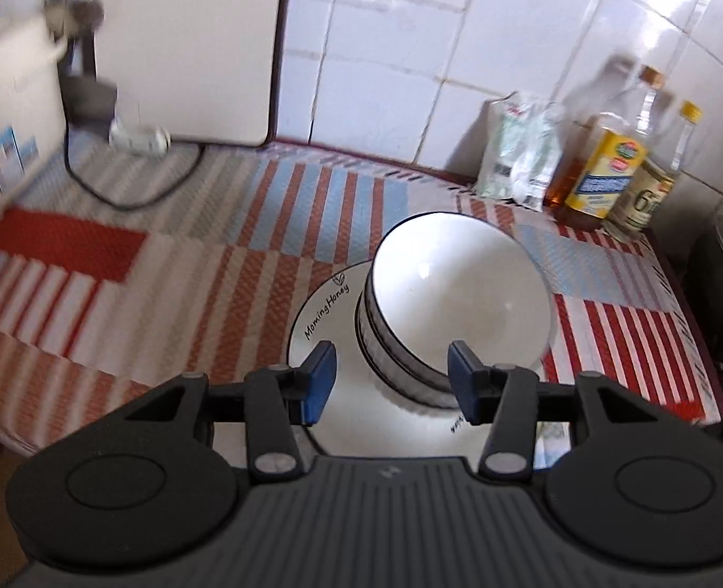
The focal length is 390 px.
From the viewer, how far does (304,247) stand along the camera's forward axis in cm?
37.0

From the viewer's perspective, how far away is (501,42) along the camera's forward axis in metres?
0.377

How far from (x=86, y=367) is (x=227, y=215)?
208 mm

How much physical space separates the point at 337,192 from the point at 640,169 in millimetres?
431

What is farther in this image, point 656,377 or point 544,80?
point 544,80

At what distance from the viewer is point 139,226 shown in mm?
344

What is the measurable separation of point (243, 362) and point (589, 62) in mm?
522

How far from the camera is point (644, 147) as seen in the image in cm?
39.7

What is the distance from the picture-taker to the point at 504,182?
0.467 metres

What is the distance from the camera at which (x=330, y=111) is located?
0.463 meters

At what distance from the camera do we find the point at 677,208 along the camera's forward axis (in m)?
0.523

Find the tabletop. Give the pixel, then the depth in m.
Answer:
(184,270), 0.323 m

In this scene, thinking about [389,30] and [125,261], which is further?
[389,30]

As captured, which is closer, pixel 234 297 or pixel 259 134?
pixel 234 297

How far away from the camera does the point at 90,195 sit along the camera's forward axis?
35.4 cm

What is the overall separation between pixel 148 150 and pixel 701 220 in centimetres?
92.7

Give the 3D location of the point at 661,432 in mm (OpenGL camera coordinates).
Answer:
(54, -27, -53)

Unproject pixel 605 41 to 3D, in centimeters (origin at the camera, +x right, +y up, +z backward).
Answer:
(30.9, 31.7, -34.9)
